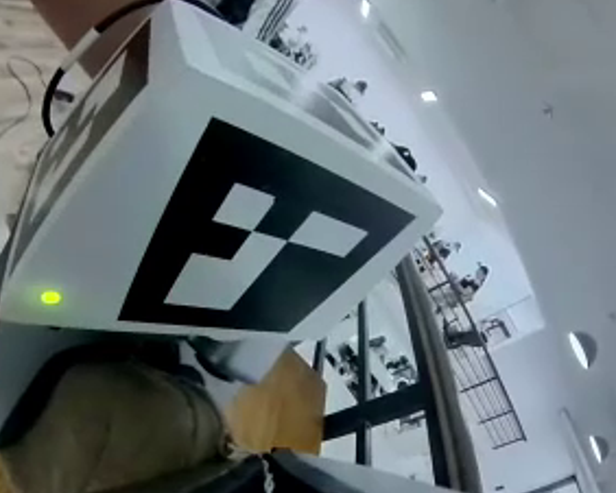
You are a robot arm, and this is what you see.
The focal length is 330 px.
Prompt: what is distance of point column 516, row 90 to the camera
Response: 3.37 metres.

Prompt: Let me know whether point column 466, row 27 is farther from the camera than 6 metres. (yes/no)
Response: No.

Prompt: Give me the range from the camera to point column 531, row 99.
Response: 3.30 metres.

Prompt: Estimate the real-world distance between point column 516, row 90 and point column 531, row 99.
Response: 0.20 metres.

